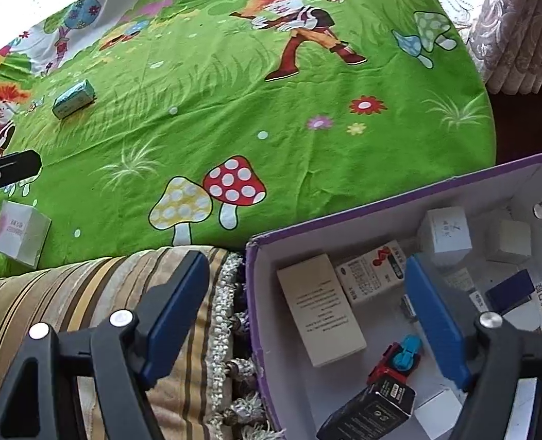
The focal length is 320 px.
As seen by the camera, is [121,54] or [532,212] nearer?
[532,212]

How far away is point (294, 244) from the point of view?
0.268m

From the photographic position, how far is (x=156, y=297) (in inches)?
3.70

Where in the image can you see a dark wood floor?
[535,97]

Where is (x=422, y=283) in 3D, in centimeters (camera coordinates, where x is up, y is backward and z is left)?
(-2.2, -9.4, -4.9)

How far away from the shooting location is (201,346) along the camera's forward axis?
0.189 m

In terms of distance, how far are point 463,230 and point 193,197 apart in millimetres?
245

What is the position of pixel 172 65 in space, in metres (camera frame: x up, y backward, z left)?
(0.207, -0.388, 0.143)

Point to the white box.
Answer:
(20, 231)

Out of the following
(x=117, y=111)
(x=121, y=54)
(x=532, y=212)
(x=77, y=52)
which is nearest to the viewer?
(x=532, y=212)

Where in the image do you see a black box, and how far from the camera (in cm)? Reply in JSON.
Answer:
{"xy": [368, 416], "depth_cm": 21.6}

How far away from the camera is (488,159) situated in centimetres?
23.8

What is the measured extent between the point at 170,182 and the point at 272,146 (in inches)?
4.24

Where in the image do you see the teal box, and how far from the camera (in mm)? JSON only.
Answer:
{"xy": [72, 98], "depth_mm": 384}

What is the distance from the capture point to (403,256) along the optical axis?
286 millimetres

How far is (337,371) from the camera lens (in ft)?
0.950

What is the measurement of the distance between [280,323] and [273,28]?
37.2 centimetres

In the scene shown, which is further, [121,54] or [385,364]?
[121,54]

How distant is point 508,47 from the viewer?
657 mm

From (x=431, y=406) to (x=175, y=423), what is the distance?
0.705 feet

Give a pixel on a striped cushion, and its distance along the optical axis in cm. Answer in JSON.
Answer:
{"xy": [87, 313], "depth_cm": 18.4}

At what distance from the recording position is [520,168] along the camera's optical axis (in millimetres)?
225
